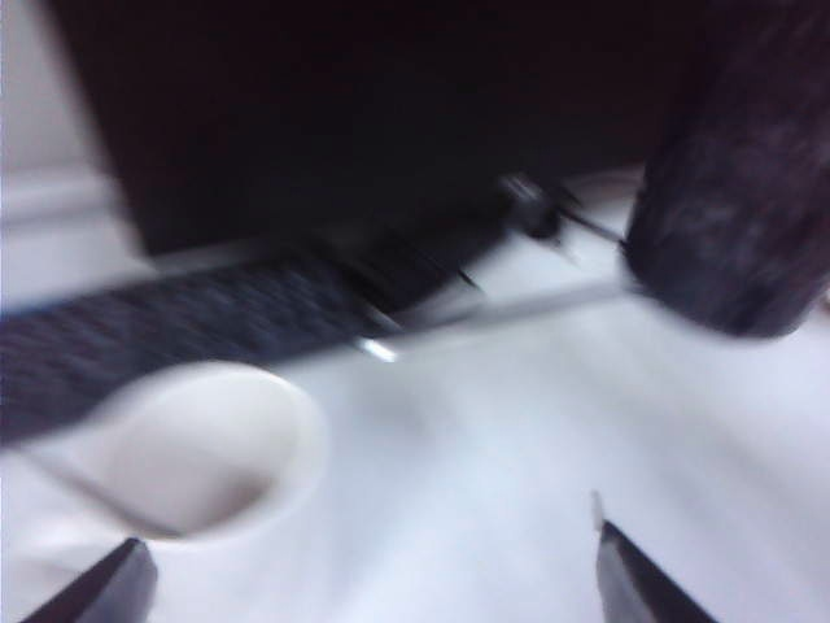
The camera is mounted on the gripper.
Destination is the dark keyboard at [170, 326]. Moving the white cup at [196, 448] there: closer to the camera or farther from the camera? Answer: farther
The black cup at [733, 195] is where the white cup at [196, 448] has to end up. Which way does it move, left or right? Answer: right
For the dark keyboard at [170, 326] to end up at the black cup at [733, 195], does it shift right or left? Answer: right
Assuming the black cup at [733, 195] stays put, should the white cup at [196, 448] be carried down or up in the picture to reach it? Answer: up
